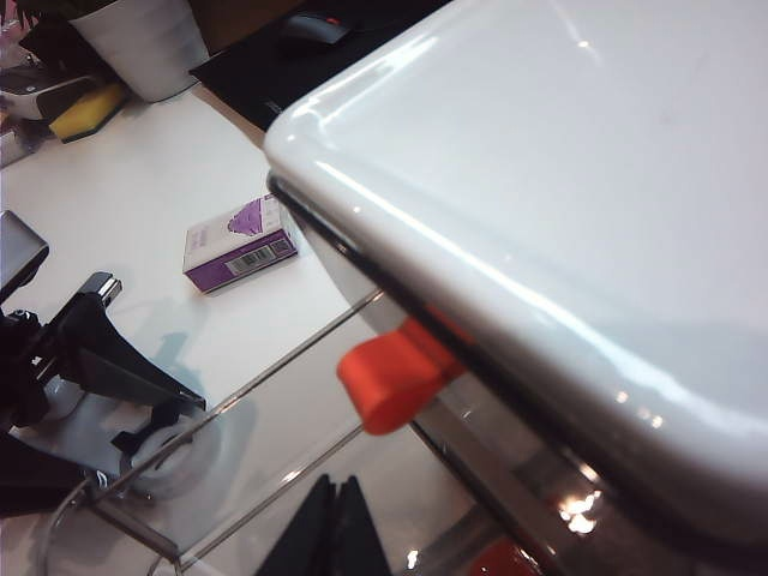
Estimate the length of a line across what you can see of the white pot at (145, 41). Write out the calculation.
True size ≈ 13.2 cm
Edge pixels: (110, 64), (197, 26)
Size in the image = √((197 − 110)² + (64 − 26)²) = 95 px
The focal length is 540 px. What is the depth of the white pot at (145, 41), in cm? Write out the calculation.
Distance from the camera = focal length × true size ÷ size in the image = 540 × 13.2 ÷ 95 = 75.0 cm
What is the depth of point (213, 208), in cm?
48.5
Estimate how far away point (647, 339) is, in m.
0.058
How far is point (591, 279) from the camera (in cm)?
6.6
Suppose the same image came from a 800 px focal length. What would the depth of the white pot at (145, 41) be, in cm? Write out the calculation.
Distance from the camera = focal length × true size ÷ size in the image = 800 × 13.2 ÷ 95 = 111.2 cm
